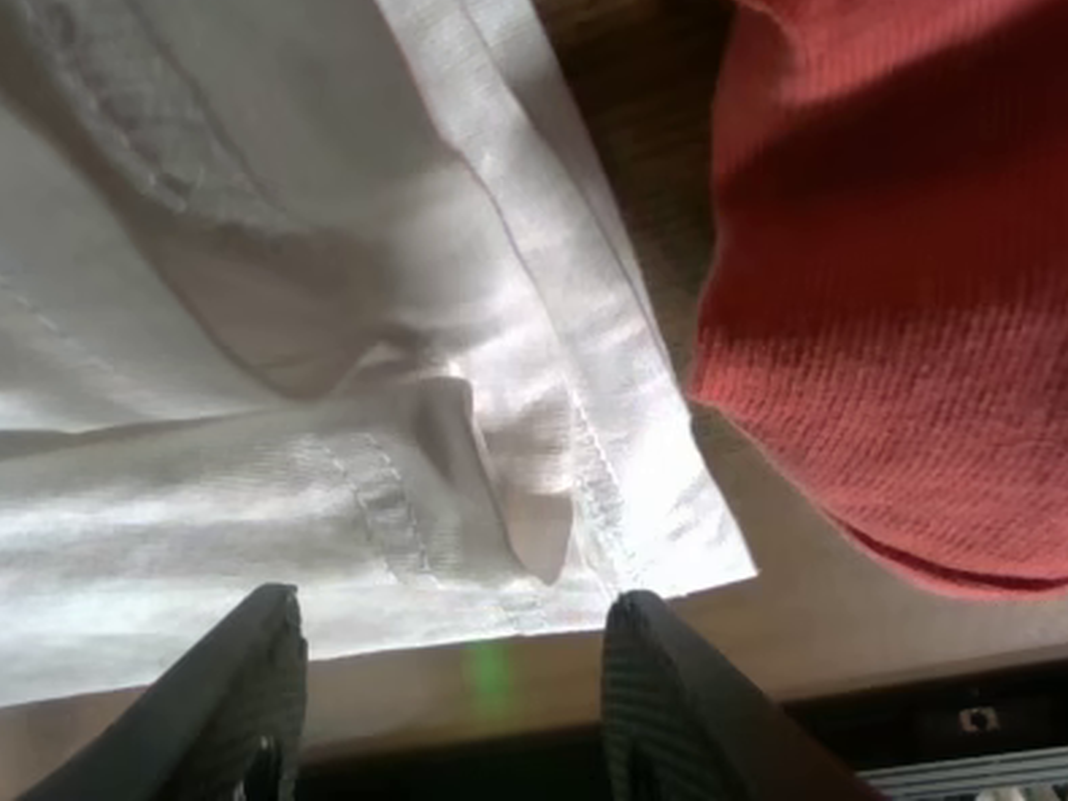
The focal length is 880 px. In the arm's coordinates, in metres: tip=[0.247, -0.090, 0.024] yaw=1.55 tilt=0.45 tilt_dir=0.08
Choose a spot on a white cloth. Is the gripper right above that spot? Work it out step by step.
White cloth: at (120, 304)
Spot straight below the gripper: (442, 448)
Offset right in the image ≈ -0.034 m
Offset up in the image ≈ 0.024 m
Image right, in the arm's axes = (cos(yaw), sin(yaw)) = (cos(1.55), sin(1.55)) = (0.021, 1.000)
Image up, in the arm's axes = (-sin(yaw), cos(yaw)) = (-1.000, 0.021)
Move = offset right × image right + offset up × image up = -0.034 × (0.021, 1.000) + 0.024 × (-1.000, 0.021) = (-0.025, -0.033) m
Goal = tip + move = (0.247, -0.090) + (-0.025, -0.033) = (0.222, -0.123) m
Length of the move = √((-0.025)² + (-0.033)²) = 0.041 m
Lined up (within 0.02 m)? 0.041 ≥ 0.02, so no
